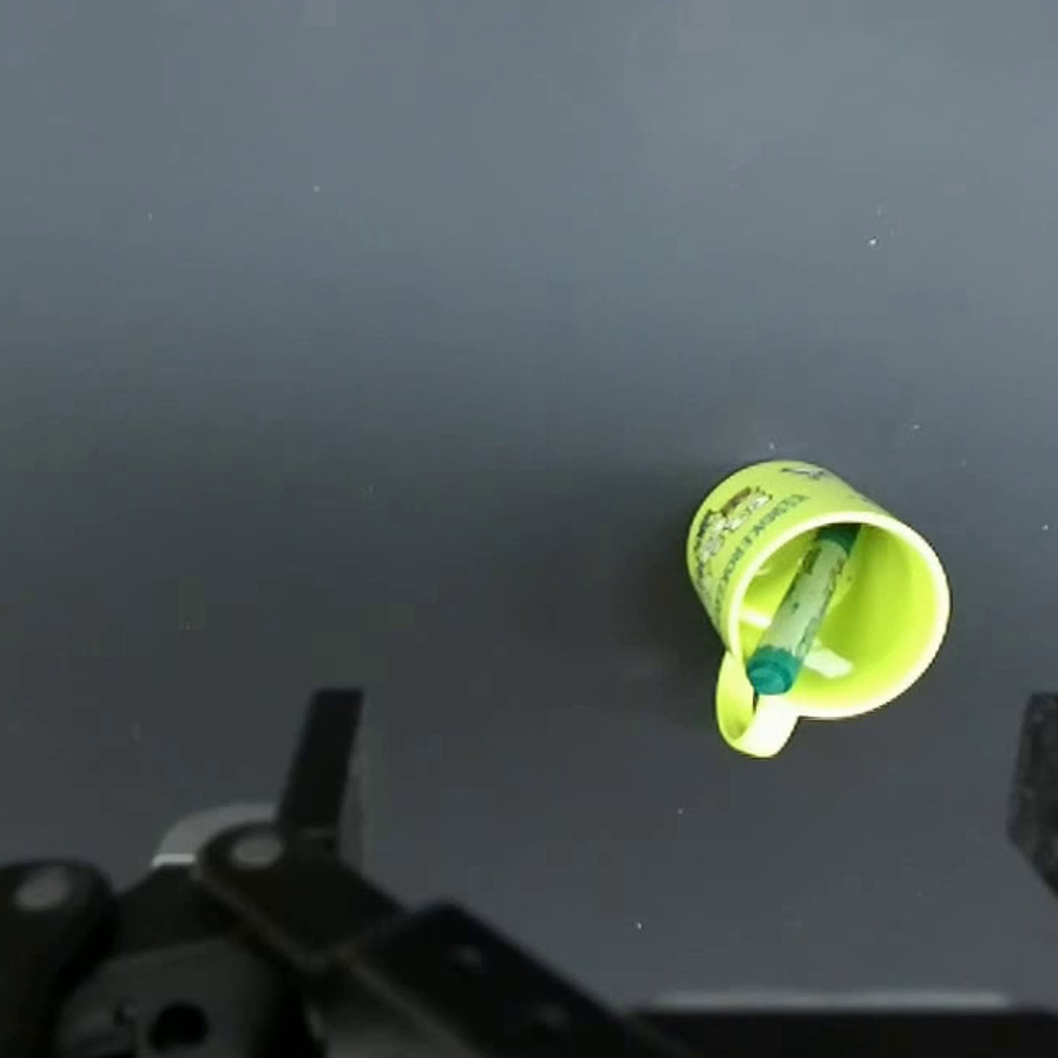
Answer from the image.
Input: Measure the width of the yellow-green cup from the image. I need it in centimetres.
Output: 9.0 centimeters
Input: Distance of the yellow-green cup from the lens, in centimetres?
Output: 49.0 centimeters
